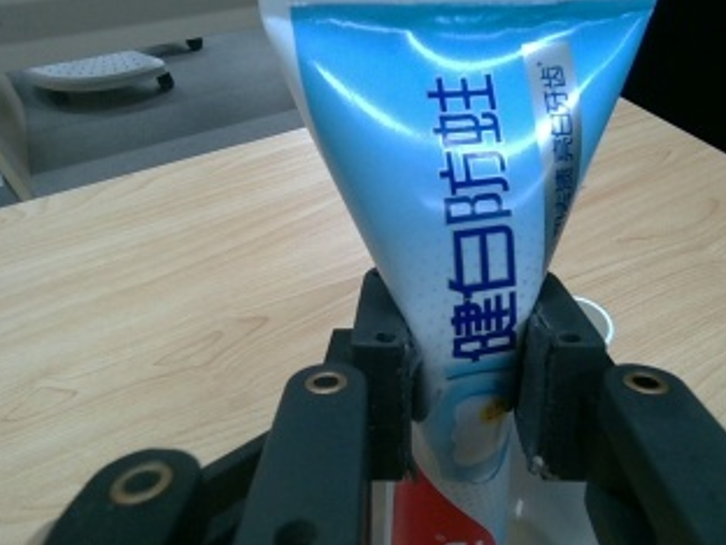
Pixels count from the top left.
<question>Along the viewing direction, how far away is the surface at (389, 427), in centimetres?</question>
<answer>Its depth is about 8.1 cm.</answer>
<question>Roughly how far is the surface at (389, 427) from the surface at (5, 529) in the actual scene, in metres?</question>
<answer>About 0.219 m apart.</answer>
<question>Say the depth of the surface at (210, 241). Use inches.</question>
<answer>The camera is 13.5 in from the surface at (210, 241).</answer>
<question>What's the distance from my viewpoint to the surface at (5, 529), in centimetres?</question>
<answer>21.9 cm or so.</answer>
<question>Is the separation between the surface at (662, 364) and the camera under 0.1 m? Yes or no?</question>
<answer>no</answer>
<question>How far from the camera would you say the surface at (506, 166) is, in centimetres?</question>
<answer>Looks like 7.6 cm.</answer>
